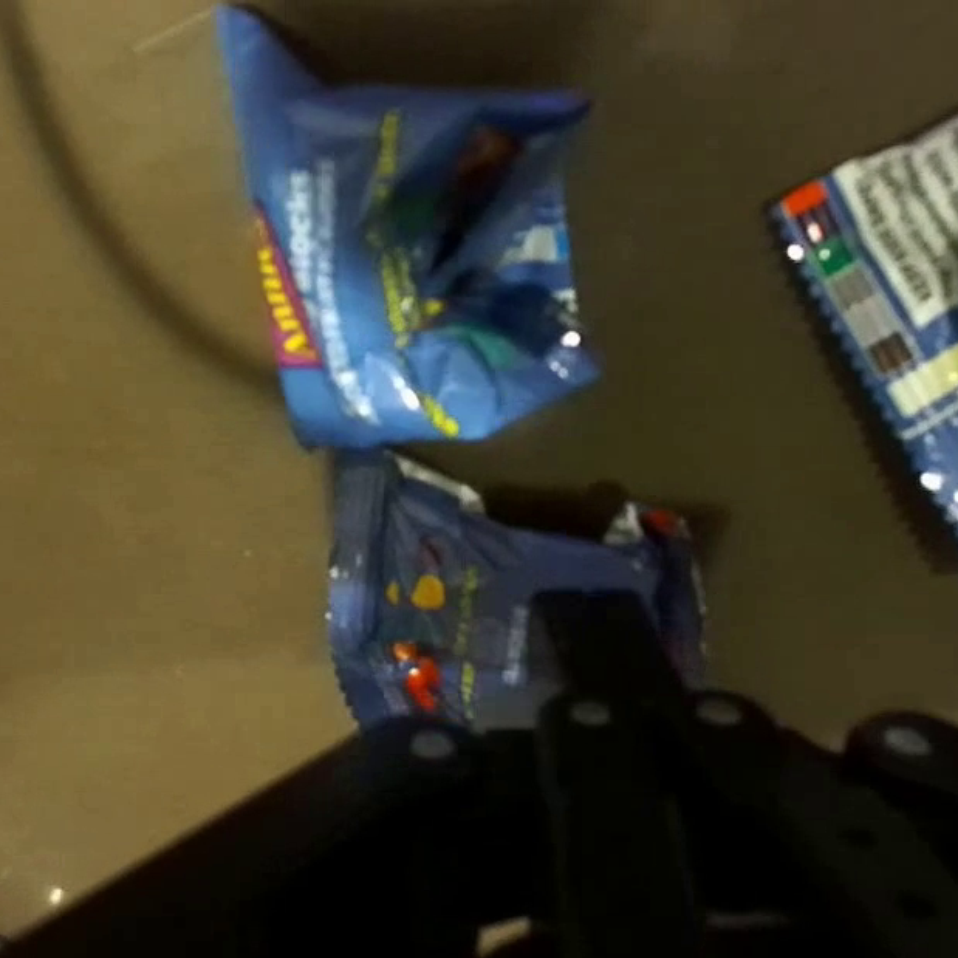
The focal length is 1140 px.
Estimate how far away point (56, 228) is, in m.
0.198
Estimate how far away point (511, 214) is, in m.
0.160
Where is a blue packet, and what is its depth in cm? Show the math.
Location: (401, 175)
Edge pixels: (257, 229), (564, 207)
Span in the image = sqrt((564 - 257)^2 + (229 - 207)^2) = 308 px
Actual span ≈ 4.4 cm
Distance = focal length * actual span / span in the image = 1140 * 4.4 / 308 = 16.3 cm
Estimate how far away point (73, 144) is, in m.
0.187
